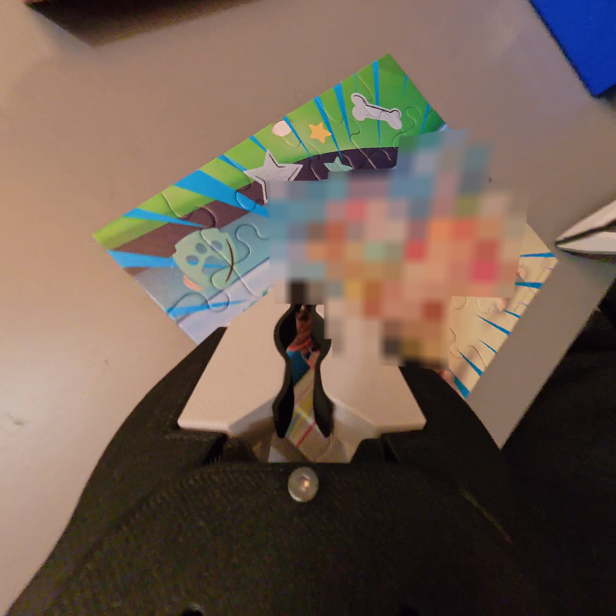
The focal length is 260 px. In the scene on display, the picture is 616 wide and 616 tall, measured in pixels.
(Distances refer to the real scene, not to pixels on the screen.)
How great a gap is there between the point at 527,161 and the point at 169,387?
1.112ft

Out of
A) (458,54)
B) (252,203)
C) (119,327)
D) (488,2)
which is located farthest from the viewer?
(488,2)

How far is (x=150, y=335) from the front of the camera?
139 millimetres

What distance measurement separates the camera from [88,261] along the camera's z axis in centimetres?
13.6

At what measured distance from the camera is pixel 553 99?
26.9cm

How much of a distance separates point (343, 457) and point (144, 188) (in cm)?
19.7

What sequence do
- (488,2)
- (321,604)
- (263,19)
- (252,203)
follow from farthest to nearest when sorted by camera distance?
(488,2), (263,19), (252,203), (321,604)

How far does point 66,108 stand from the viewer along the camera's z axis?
0.474ft

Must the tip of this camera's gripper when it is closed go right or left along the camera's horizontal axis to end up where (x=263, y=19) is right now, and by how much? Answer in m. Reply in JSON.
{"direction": "left", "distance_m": 0.032}

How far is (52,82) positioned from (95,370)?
16.3 centimetres

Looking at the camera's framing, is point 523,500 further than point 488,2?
No

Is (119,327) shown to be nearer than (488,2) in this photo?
Yes

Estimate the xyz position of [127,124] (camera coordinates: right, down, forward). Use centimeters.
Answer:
(-10.6, -10.8, 15.2)

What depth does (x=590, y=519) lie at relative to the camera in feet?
0.50

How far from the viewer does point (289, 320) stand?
0.340 feet

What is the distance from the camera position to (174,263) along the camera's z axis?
0.483 feet

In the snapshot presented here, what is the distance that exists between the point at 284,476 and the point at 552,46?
0.48 m

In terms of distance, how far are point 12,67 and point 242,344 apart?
20.5 cm

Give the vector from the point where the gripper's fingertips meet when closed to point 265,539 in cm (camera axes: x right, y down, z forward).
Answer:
(-0.7, 5.3, -10.9)

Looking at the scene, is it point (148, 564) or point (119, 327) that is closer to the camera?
point (148, 564)

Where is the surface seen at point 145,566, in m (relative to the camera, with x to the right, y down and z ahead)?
(-0.025, 0.040, 0.040)

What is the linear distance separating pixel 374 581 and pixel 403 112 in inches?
10.77

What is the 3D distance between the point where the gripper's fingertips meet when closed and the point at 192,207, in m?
0.08

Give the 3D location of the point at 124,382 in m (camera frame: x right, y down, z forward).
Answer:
(-0.094, 0.038, 0.132)

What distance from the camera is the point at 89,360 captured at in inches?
5.10

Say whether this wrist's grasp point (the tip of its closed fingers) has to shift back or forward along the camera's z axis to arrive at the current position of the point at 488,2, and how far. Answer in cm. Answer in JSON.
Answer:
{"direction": "forward", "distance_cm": 11.2}

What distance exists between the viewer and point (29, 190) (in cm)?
13.4
